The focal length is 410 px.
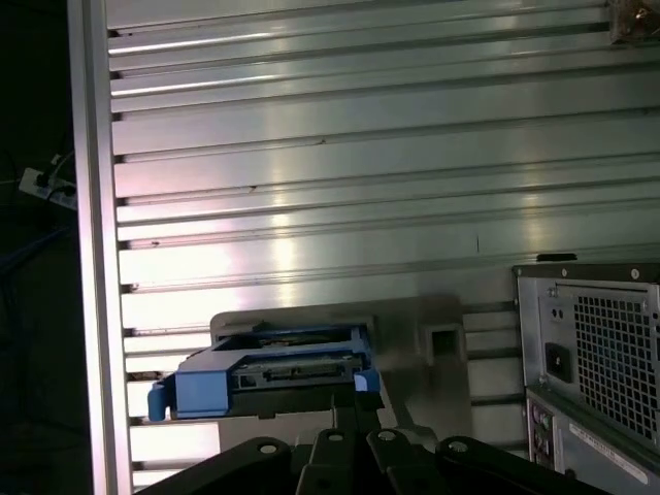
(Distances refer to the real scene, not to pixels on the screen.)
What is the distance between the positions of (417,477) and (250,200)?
0.314 metres

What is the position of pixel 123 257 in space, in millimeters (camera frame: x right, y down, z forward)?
(-187, 5, 374)

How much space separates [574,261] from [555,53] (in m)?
0.186

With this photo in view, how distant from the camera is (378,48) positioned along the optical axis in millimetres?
369

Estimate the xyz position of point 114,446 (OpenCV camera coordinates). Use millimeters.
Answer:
(-193, 176, 368)

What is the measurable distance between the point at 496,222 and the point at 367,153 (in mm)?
128

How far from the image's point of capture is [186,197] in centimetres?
37.5

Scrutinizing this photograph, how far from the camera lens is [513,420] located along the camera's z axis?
34.8 centimetres

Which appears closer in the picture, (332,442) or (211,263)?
(332,442)

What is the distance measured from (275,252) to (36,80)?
1354 mm

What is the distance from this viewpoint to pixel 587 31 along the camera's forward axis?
0.359 metres

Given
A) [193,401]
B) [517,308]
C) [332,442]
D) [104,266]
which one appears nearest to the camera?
[332,442]

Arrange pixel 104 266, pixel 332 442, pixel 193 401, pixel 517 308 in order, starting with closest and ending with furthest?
pixel 332 442
pixel 193 401
pixel 517 308
pixel 104 266

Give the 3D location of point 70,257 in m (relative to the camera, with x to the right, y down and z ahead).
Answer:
(-0.784, 0.016, 1.238)

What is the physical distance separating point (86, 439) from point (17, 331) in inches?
15.48

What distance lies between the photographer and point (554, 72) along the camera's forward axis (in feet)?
1.179

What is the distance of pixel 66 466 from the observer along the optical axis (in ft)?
4.022

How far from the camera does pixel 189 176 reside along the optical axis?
0.374m

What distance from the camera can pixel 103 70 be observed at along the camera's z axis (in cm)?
38.0

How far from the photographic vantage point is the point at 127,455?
366mm

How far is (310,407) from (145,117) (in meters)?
0.313

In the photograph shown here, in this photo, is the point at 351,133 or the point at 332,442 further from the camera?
the point at 351,133

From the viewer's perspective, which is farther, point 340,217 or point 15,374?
point 15,374
